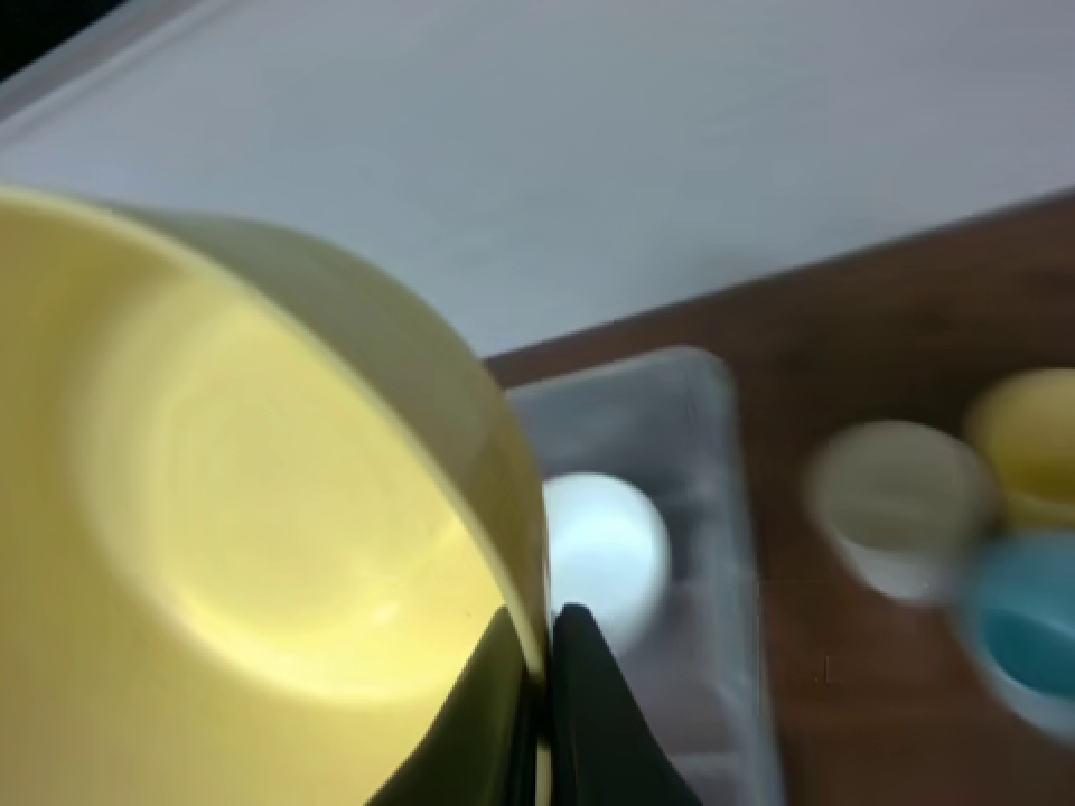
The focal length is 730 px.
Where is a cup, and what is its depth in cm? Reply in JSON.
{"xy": [896, 484], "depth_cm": 36.6}
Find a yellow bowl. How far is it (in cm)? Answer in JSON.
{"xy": [187, 533], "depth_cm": 14.4}
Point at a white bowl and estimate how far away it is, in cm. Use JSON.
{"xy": [610, 551], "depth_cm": 46.7}
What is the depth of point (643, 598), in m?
0.458
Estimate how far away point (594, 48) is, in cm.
43.9
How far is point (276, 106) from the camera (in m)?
0.479
